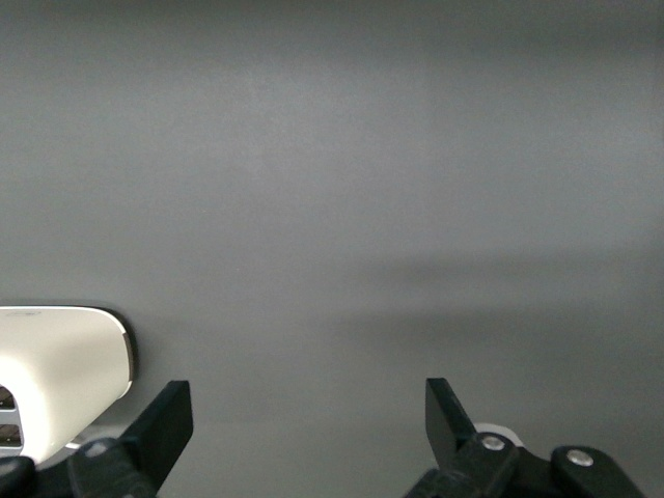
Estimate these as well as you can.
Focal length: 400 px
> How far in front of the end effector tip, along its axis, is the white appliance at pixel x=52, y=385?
approximately 22.6 cm
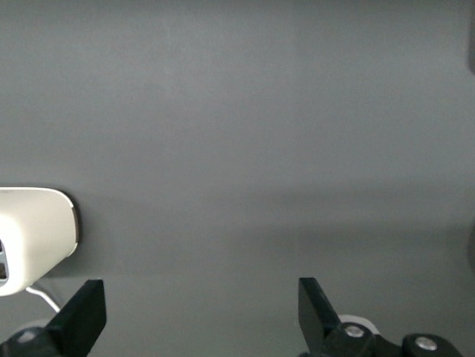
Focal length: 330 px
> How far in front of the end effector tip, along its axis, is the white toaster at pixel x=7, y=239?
approximately 28.0 cm
